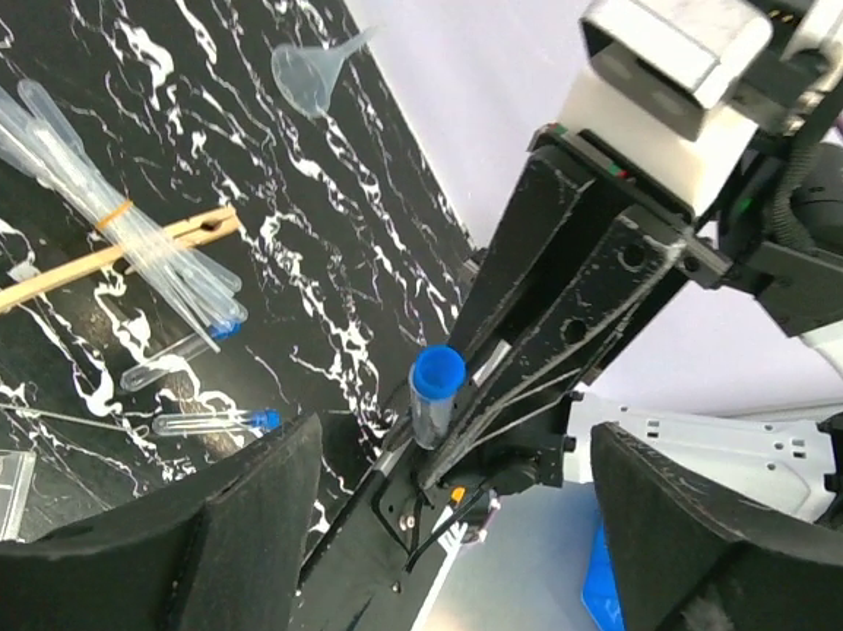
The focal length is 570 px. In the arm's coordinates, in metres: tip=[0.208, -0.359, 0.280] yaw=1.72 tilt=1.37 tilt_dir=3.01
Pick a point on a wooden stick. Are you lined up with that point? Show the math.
Wooden stick: at (221, 222)
Where the gripper would land if lowered straight down: (49, 495)
Offset right in the image ≈ 0.058 m
Offset up in the image ≈ 0.195 m
Image right, in the arm's axes = (cos(yaw), sin(yaw)) = (cos(1.72), sin(1.72)) = (-0.149, 0.989)
Image up, in the arm's axes = (-sin(yaw), cos(yaw)) = (-0.989, -0.149)
Move = offset right * image right + offset up * image up = 0.058 * (-0.149, 0.989) + 0.195 * (-0.989, -0.149) = (-0.201, 0.028) m
New position = tip + move = (0.208, -0.359) + (-0.201, 0.028) = (0.007, -0.331) m
Length of the move = sqrt((-0.201)^2 + 0.028^2) = 0.203 m
Lined up (within 0.02 m)? 0.203 >= 0.02, so no
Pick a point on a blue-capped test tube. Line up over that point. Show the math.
Blue-capped test tube: at (208, 422)
Where the gripper would land if lowered straight down: (49, 495)
Offset right in the image ≈ 0.080 m
Offset up in the image ≈ 0.056 m
Image right, in the arm's axes = (cos(yaw), sin(yaw)) = (cos(1.72), sin(1.72)) = (-0.149, 0.989)
Image up, in the arm's axes = (-sin(yaw), cos(yaw)) = (-0.989, -0.149)
Move = offset right * image right + offset up * image up = 0.080 * (-0.149, 0.989) + 0.056 * (-0.989, -0.149) = (-0.067, 0.071) m
New position = tip + move = (0.208, -0.359) + (-0.067, 0.071) = (0.141, -0.288) m
Length of the move = sqrt((-0.067)^2 + 0.071^2) = 0.098 m
Lined up to begin with (within 0.02 m)? 0.098 >= 0.02, so no
